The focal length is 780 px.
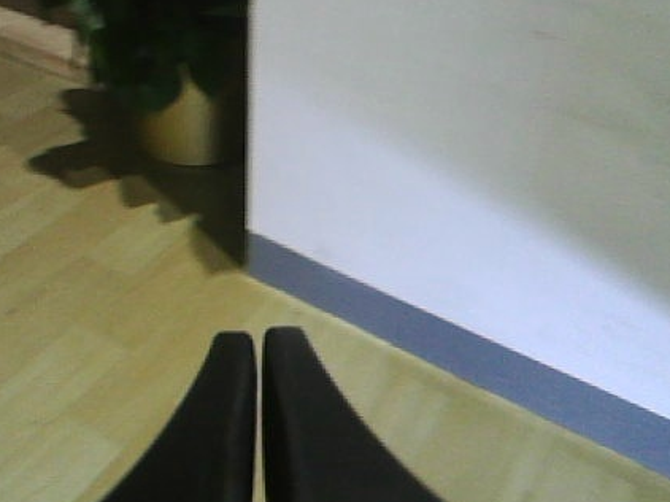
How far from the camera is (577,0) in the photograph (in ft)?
3.123

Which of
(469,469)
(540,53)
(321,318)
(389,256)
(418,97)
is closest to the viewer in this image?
(540,53)

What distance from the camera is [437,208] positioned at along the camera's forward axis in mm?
1226

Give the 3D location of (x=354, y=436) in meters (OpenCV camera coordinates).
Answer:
(0.002, 0.020, 0.089)

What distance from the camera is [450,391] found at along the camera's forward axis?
1349 millimetres

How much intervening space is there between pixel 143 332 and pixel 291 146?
435 mm

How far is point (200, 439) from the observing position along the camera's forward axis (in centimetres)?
8.6

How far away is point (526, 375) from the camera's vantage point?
51.44 inches

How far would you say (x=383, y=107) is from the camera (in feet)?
3.835

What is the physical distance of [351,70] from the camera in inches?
45.67

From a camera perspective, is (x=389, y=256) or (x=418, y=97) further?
(x=389, y=256)

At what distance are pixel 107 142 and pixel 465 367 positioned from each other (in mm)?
1040

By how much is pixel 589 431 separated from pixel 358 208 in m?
0.496

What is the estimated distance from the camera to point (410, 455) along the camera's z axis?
1.254 m

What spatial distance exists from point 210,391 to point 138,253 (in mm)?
1531

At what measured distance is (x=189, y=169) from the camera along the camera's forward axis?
5.969 ft

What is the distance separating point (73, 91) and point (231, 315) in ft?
3.197

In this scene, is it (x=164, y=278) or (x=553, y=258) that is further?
(x=164, y=278)

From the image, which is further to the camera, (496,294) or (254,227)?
(254,227)

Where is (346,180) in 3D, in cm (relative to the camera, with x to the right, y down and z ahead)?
(2.0, -11.5, 128.5)

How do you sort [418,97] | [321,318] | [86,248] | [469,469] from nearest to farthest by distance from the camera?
[418,97], [469,469], [321,318], [86,248]

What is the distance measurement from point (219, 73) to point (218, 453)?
151.5 centimetres

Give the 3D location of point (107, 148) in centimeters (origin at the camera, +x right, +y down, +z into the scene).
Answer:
(-55.6, -24.9, 186.8)
